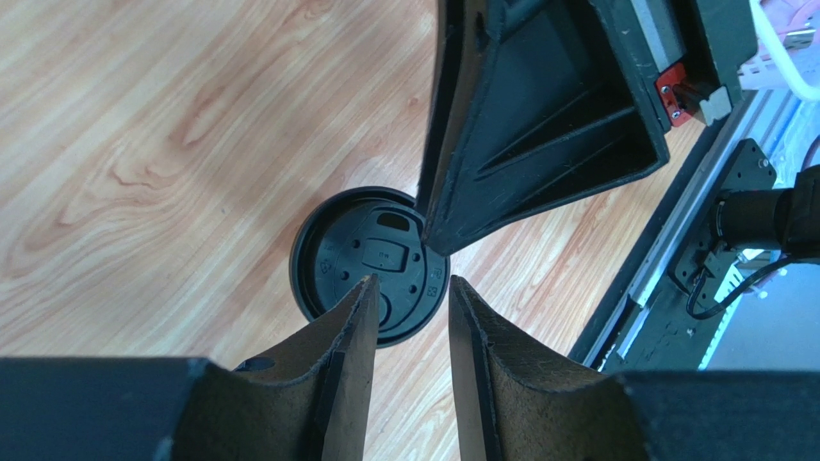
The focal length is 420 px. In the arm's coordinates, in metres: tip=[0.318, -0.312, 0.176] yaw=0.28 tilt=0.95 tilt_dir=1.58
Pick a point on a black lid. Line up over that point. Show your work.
Black lid: at (357, 242)
Going straight down, the gripper lands at: (332, 264)
Error right in the image ≈ -0.005 m, after correcting for the viewing angle (in raw pixels, the point is right of the landing spot)
Error up in the image ≈ 0.016 m
Image right, in the arm's axes = (cos(yaw), sin(yaw)) = (cos(0.28), sin(0.28)) = (0.961, 0.276)
Image up, in the arm's axes = (-sin(yaw), cos(yaw)) = (-0.276, 0.961)
Move = error right * image right + error up * image up = -0.005 * (0.961, 0.276) + 0.016 * (-0.276, 0.961) = (-0.009, 0.014) m
Target = tip + move = (0.318, -0.312) + (-0.009, 0.014) = (0.309, -0.298) m
Length of the move = sqrt((-0.009)^2 + 0.014^2) = 0.017 m
Already lined up (within 0.02 m)? 0.017 < 0.02, so yes
